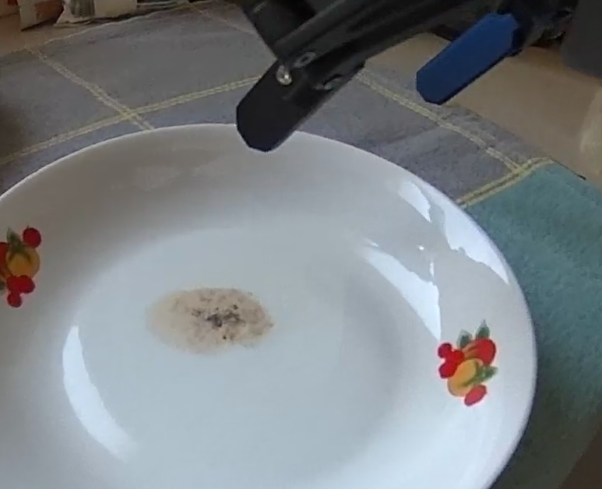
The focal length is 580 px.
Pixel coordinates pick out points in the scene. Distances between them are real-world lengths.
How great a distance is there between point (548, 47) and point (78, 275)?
51.0cm

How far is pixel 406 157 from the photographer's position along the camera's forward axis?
29.4cm

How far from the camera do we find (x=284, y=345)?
182 mm

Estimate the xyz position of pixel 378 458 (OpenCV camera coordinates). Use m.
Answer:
(0.022, 0.057, 0.150)

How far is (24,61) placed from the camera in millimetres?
369

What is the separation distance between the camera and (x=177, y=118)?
30.5cm

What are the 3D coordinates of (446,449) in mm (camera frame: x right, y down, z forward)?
(39, 52, 142)

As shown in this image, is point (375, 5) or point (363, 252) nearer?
point (375, 5)

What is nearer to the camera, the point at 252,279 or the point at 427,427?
the point at 427,427

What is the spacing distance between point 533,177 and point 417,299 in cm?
14.6

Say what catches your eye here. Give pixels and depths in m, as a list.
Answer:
- grey checked cloth (106, 87): 0.333 m
- round white plate (223, 367): 0.173 m

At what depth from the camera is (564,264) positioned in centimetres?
24.6

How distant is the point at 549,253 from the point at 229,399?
0.17 metres

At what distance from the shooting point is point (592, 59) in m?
0.14

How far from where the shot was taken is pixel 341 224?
0.722ft

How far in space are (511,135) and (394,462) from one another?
0.806 feet

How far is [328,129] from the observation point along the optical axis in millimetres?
307

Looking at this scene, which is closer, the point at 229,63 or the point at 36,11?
the point at 229,63
